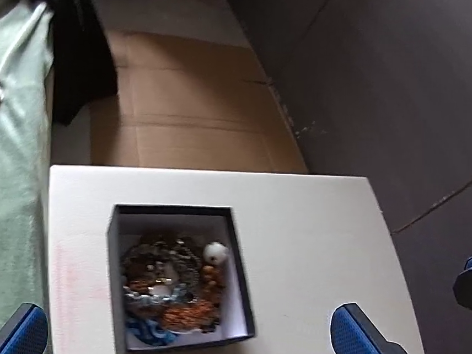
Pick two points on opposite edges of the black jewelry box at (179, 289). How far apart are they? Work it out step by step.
True span ≈ 12.7 cm
Edges: (169, 205), (186, 348)
Span in pixels = √((186 − 169)² + (348 − 205)²) = 144 px
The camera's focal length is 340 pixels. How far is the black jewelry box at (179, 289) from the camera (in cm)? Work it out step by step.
Distance = focal length × true span / span in pixels = 340 × 12.7 / 144 = 30.0 cm
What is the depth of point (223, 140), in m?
1.042
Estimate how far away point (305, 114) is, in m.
1.095
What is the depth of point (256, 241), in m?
0.364
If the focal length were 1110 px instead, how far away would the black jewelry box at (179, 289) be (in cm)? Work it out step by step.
Distance = focal length × true span / span in pixels = 1110 × 12.7 / 144 = 97.9 cm
